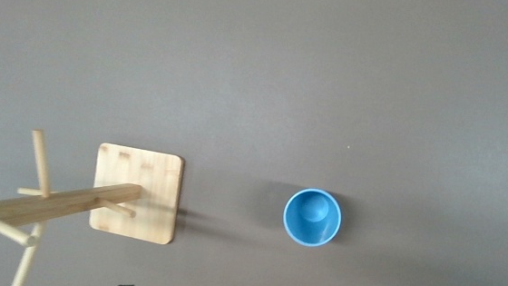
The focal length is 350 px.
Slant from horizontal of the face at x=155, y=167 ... 0°
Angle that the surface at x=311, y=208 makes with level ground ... 4°
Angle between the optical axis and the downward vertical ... 11°
